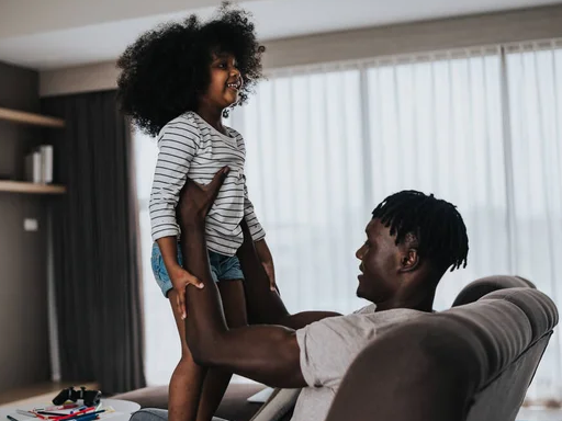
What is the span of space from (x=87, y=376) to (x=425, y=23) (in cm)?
356

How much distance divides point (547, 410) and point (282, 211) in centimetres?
211

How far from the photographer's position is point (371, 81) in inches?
207

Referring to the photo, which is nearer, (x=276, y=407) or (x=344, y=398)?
(x=344, y=398)

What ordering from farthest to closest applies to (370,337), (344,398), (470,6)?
(470,6), (370,337), (344,398)

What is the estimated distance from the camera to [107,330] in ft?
19.5

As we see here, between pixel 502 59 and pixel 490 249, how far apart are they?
119cm

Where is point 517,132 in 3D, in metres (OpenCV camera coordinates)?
(1.47, -0.49, 4.93)

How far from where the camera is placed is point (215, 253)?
2011 mm

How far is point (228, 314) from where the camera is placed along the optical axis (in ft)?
6.30

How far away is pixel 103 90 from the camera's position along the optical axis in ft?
19.7

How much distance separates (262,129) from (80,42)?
1.37m

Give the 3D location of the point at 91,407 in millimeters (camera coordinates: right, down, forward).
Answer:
(-649, 675, 2710)

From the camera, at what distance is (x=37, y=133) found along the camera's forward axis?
6.23 m

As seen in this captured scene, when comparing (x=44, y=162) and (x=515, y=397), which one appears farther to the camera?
(x=44, y=162)

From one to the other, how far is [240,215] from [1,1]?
12.6 feet

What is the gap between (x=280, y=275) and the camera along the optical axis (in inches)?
215

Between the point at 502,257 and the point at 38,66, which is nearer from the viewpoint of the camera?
the point at 502,257

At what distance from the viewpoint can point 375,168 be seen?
522 cm

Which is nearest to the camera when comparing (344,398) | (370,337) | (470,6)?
(344,398)

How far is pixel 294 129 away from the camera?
5440 mm

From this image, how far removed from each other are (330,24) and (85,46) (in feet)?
5.63

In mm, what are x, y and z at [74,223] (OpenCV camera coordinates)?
(-1585, 97, 6052)
